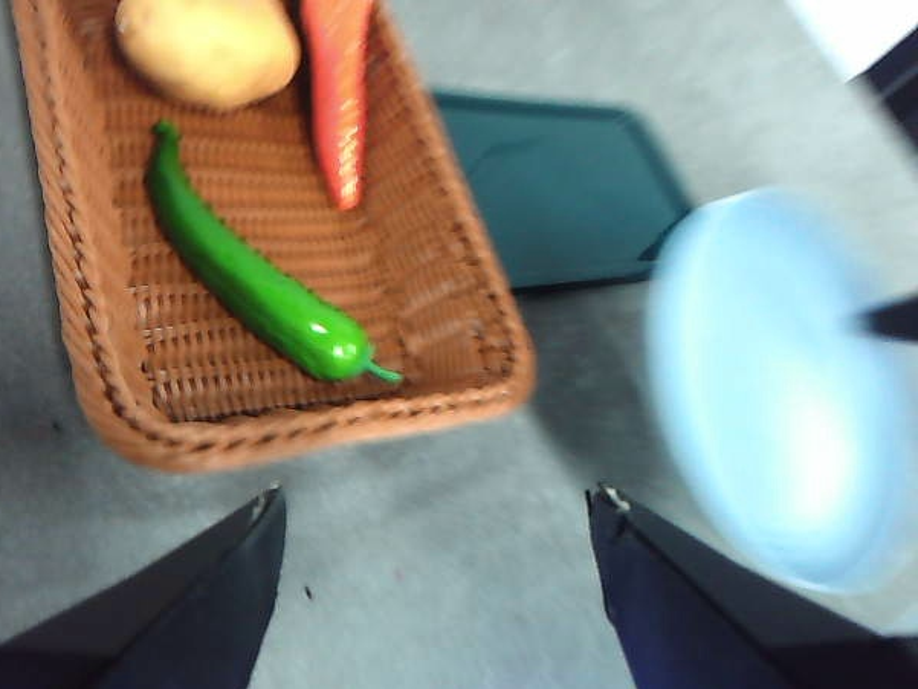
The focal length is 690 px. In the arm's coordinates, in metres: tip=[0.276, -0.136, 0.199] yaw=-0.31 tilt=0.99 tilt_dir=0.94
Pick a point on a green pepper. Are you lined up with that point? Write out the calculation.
Green pepper: at (329, 344)
Where the gripper would land if lowered vertically: (240, 662)
Offset right in the picture: about 0.010 m
Offset up in the picture: about 0.124 m
Picture right, in the arm's axes = (cos(yaw), sin(yaw)) = (cos(-0.31), sin(-0.31)) = (0.952, -0.305)
Picture up, in the arm's axes = (-sin(yaw), cos(yaw)) = (0.305, 0.952)
Move = offset right * picture right + offset up * picture up = 0.010 * (0.952, -0.305) + 0.124 * (0.305, 0.952) = (0.047, 0.115) m
Target = tip + move = (0.276, -0.136) + (0.047, 0.115) = (0.323, -0.021) m
Distance to move = sqrt(0.047^2 + 0.115^2) = 0.124 m
Lined up (within 0.02 m)? 0.124 >= 0.02, so no
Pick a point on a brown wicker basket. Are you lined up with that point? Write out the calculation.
Brown wicker basket: at (179, 388)
Where the gripper would land if lowered vertically: (240, 662)
Offset right in the picture: about -0.045 m
Offset up in the picture: about 0.105 m
Picture right, in the arm's axes = (cos(yaw), sin(yaw)) = (cos(-0.31), sin(-0.31)) = (0.952, -0.305)
Picture up, in the arm's axes = (-sin(yaw), cos(yaw)) = (0.305, 0.952)
Move = offset right * picture right + offset up * picture up = -0.045 * (0.952, -0.305) + 0.105 * (0.305, 0.952) = (-0.011, 0.114) m
Target = tip + move = (0.276, -0.136) + (-0.011, 0.114) = (0.265, -0.022) m
Distance to move = sqrt((-0.011)^2 + 0.114^2) = 0.115 m
Lined up (within 0.02 m)? 0.115 >= 0.02, so no
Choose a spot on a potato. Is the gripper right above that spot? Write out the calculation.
Potato: at (220, 54)
Where the gripper would land if lowered vertically: (240, 662)
Offset right in the picture: about -0.061 m
Offset up in the picture: about 0.258 m
Picture right, in the arm's axes = (cos(yaw), sin(yaw)) = (cos(-0.31), sin(-0.31)) = (0.952, -0.305)
Picture up, in the arm's axes = (-sin(yaw), cos(yaw)) = (0.305, 0.952)
Move = offset right * picture right + offset up * picture up = -0.061 * (0.952, -0.305) + 0.258 * (0.305, 0.952) = (0.021, 0.264) m
Target = tip + move = (0.276, -0.136) + (0.021, 0.264) = (0.297, 0.128) m
Distance to move = sqrt(0.021^2 + 0.264^2) = 0.265 m
Lined up (within 0.02 m)? 0.265 >= 0.02, so no
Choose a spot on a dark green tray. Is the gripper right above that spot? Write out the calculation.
Dark green tray: at (579, 197)
Where the gripper would land if lowered vertically: (240, 662)
Offset right in the picture: about 0.190 m
Offset up in the picture: about 0.320 m
Picture right, in the arm's axes = (cos(yaw), sin(yaw)) = (cos(-0.31), sin(-0.31)) = (0.952, -0.305)
Picture up, in the arm's axes = (-sin(yaw), cos(yaw)) = (0.305, 0.952)
Move = offset right * picture right + offset up * picture up = 0.190 * (0.952, -0.305) + 0.320 * (0.305, 0.952) = (0.278, 0.247) m
Target = tip + move = (0.276, -0.136) + (0.278, 0.247) = (0.554, 0.111) m
Distance to move = sqrt(0.278^2 + 0.247^2) = 0.372 m
Lined up (within 0.02 m)? 0.372 >= 0.02, so no
